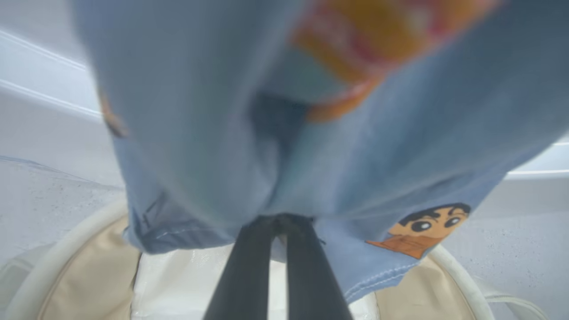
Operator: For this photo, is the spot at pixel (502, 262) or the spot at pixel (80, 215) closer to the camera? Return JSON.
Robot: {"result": "spot at pixel (80, 215)"}
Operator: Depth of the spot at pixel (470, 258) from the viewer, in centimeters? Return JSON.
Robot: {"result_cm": 40.5}
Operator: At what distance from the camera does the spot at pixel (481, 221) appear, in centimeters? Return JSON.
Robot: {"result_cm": 43.6}
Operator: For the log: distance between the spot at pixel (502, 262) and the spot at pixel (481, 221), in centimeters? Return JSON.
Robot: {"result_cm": 8.8}
